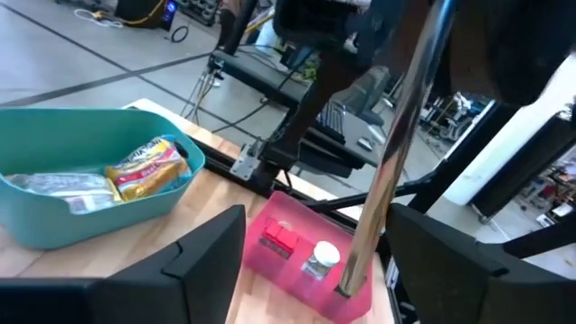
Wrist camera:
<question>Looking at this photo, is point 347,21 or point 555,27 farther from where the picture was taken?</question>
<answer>point 347,21</answer>
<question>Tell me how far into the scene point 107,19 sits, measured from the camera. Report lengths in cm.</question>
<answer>370</answer>
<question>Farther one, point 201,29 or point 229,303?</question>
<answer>point 201,29</answer>
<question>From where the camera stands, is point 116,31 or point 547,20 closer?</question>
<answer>point 547,20</answer>
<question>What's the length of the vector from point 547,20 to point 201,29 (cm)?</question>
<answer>611</answer>
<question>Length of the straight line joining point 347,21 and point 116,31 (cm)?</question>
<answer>440</answer>
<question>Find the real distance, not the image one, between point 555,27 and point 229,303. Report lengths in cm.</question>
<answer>14</answer>
